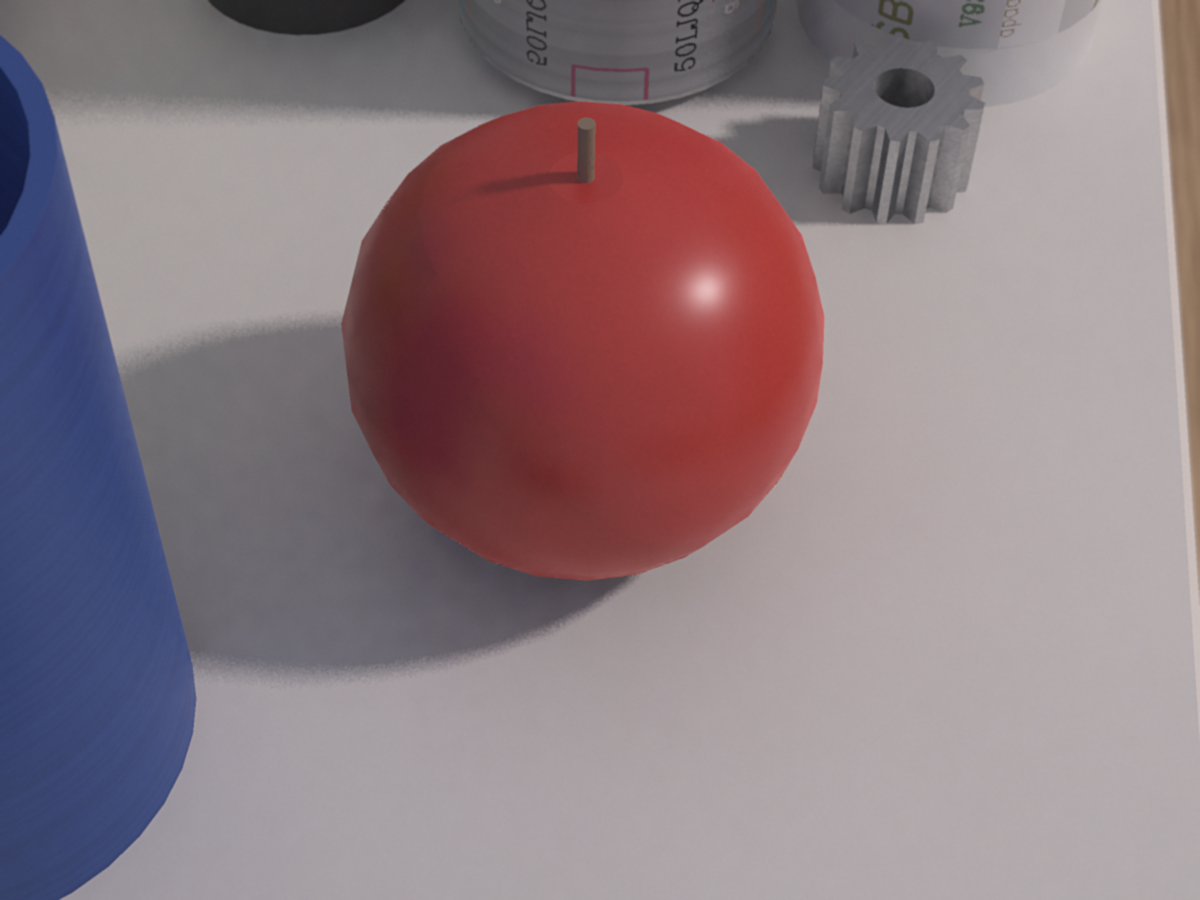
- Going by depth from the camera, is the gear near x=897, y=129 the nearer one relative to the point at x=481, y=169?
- No
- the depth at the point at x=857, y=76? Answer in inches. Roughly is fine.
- The depth at the point at x=857, y=76 is 15 inches.
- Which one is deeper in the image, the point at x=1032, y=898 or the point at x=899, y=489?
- Comparing the point at x=1032, y=898 and the point at x=899, y=489, the more distant object is the point at x=899, y=489.
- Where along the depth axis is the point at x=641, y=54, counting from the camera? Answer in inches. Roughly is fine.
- The range from the camera to the point at x=641, y=54 is 15 inches.
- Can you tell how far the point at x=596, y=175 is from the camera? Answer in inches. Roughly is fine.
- The distance between the lens and the point at x=596, y=175 is 11 inches.
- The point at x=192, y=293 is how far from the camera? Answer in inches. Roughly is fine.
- From the lens, the point at x=192, y=293 is about 15 inches away.
